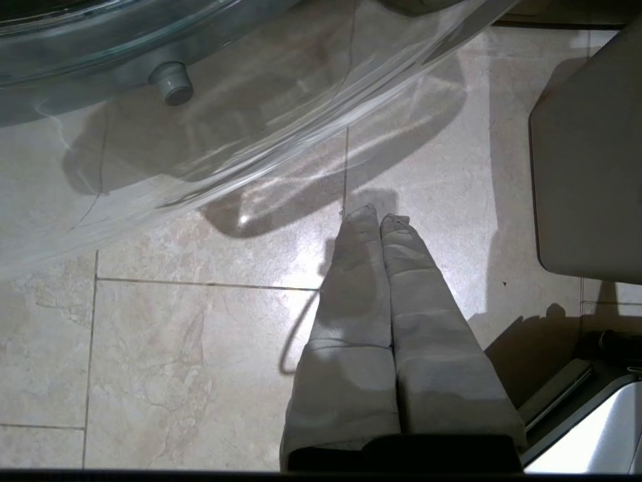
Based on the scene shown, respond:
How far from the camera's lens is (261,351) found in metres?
0.618

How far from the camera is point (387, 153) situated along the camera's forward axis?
2.027ft

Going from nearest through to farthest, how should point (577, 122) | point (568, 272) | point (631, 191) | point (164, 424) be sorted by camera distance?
point (631, 191), point (577, 122), point (568, 272), point (164, 424)

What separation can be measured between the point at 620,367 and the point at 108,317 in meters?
0.619

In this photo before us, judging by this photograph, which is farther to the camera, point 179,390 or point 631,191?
point 179,390

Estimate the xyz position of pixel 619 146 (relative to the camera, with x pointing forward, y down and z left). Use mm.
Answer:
(386, -86, -273)

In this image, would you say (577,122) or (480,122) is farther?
(480,122)

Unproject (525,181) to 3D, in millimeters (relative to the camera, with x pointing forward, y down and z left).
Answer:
(609, -85, -291)

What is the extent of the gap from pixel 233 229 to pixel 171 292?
0.408 ft

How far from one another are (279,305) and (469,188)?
1.035 ft

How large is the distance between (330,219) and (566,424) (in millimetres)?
377

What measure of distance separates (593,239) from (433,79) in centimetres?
31.4

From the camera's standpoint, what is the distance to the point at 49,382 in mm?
633

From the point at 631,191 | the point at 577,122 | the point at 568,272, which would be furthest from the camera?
the point at 568,272

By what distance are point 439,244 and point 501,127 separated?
0.189 metres

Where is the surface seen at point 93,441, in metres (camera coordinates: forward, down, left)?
(0.627, 0.285, 0.322)

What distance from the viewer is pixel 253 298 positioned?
0.620 meters

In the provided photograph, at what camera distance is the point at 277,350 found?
61.7cm

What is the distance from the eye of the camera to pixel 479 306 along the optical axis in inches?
23.84

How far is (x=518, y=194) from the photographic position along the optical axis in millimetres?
609

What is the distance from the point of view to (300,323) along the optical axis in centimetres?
61.7

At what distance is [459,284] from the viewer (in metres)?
0.610

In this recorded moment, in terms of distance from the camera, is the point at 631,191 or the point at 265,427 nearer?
the point at 631,191
